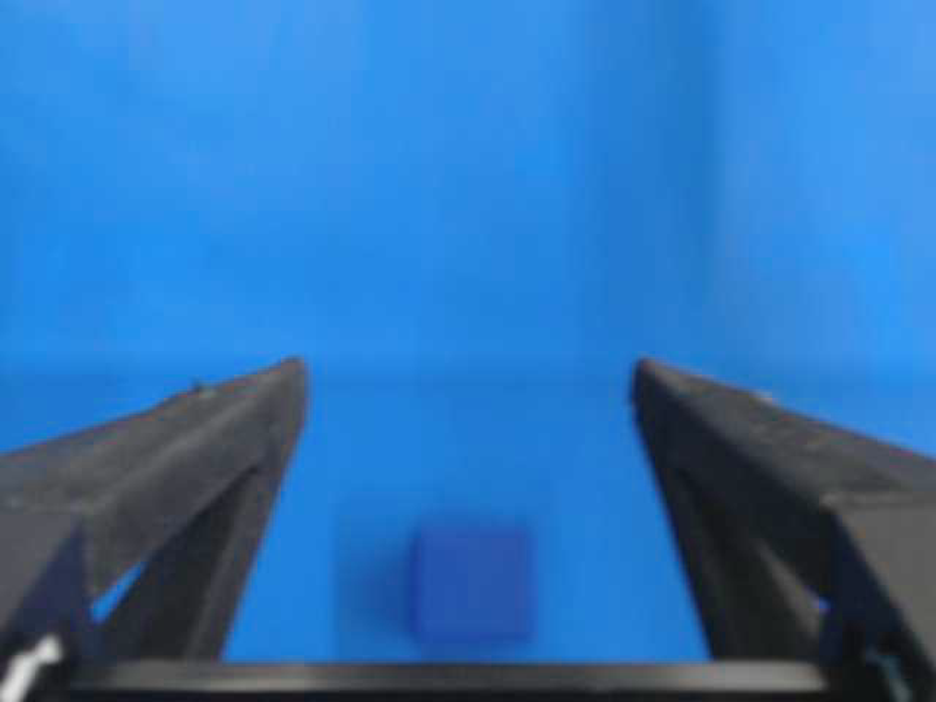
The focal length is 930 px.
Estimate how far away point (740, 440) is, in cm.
11.3
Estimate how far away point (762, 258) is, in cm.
37.5
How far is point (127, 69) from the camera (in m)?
0.395
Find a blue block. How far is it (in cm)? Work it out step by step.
Location: (473, 571)
Edges: (414, 583), (531, 583)
Span in pixels = 531 − 414 = 117 px
Actual span ≈ 3.6 cm
Distance from the camera = focal length × actual span / span in pixels = 930 × 3.6 / 117 = 28.6 cm
